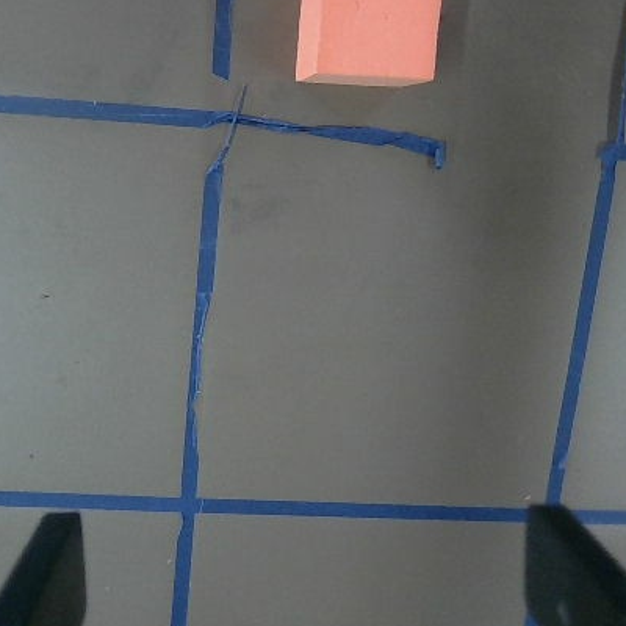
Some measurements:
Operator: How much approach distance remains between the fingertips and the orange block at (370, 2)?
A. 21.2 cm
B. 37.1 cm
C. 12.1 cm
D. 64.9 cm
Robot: A
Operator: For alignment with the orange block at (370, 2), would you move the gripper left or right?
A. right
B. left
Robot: A
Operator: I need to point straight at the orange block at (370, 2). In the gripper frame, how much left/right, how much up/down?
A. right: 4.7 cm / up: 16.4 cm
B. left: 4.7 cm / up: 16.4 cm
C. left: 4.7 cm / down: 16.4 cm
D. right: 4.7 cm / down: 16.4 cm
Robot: A
